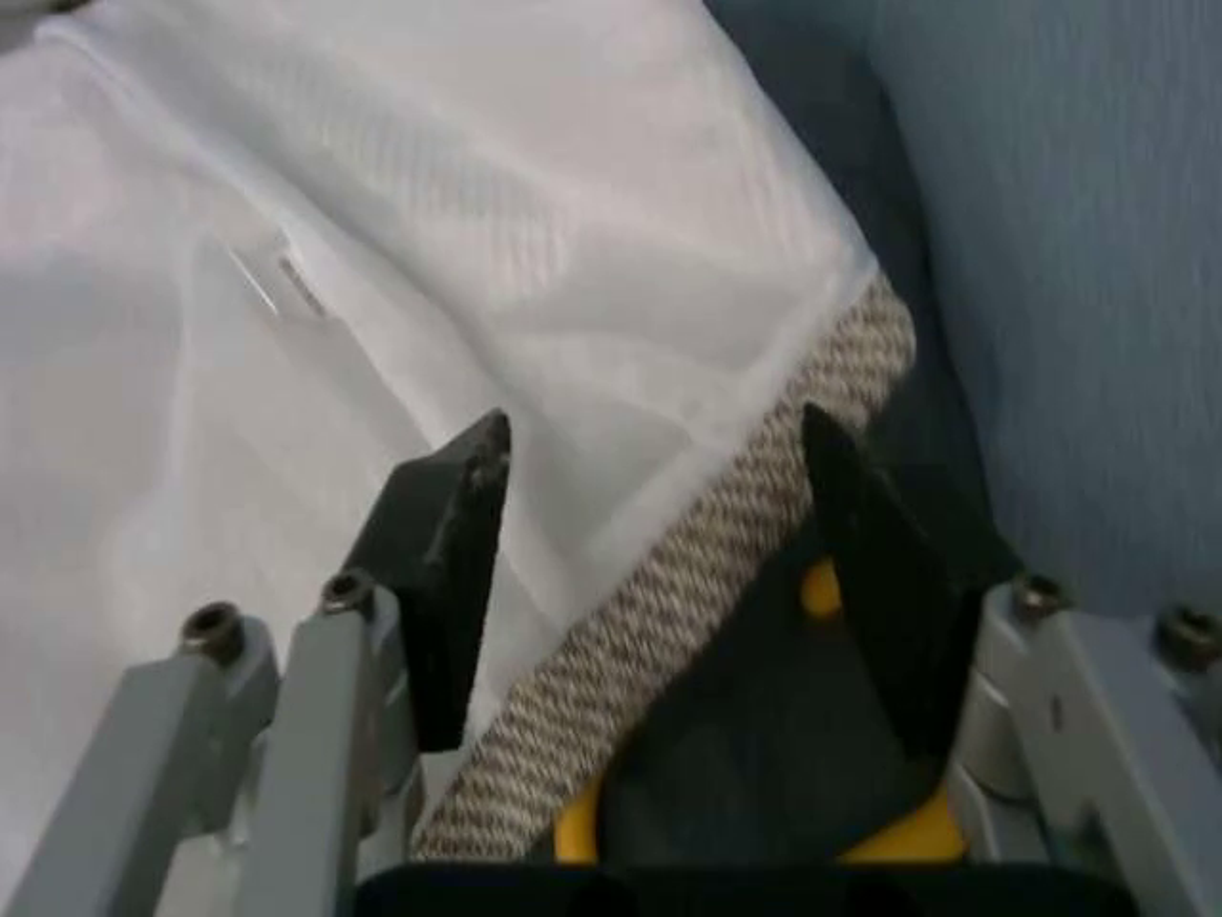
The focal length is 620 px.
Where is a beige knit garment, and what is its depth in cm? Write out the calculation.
Pixel: (558, 730)
Edges: (643, 561), (717, 627)
Size in pixels = sqrt((717 - 643)**2 + (627 - 561)**2) = 99 px
Real size ~ 2.1 cm
Depth = focal length * real size / size in pixels = 620 * 2.1 / 99 = 13.2 cm
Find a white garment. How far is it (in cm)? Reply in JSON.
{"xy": [312, 230], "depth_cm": 17.1}
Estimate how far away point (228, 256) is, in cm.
17.9
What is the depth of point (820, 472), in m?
0.128
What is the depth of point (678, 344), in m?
0.154
